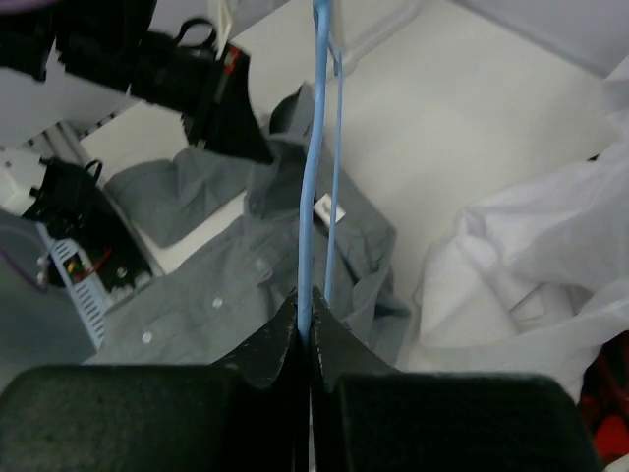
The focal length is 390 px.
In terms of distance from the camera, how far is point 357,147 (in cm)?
61.0

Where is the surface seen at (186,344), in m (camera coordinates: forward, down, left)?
(0.457, 0.125, 0.152)

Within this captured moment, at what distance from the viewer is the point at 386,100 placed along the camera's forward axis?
64.1cm

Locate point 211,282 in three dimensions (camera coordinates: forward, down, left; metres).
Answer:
(0.488, 0.055, 0.130)

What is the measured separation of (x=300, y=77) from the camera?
694mm

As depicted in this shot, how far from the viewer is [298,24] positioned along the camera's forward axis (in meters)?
0.76

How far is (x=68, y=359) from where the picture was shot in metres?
0.53

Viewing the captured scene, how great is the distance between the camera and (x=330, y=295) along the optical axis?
1.362 feet

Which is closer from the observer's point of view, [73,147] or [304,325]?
[304,325]

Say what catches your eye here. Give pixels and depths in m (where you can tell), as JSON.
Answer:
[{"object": "hanger", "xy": [316, 147]}, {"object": "shirt", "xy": [227, 285], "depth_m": 0.483}]

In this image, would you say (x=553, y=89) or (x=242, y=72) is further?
(x=553, y=89)

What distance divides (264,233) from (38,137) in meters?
0.58

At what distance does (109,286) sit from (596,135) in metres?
0.74

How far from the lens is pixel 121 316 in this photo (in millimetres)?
466

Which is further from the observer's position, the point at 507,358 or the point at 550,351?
the point at 507,358

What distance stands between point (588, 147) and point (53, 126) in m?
0.92

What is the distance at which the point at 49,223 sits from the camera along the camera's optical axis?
0.49 metres

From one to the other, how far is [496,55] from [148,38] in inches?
22.66
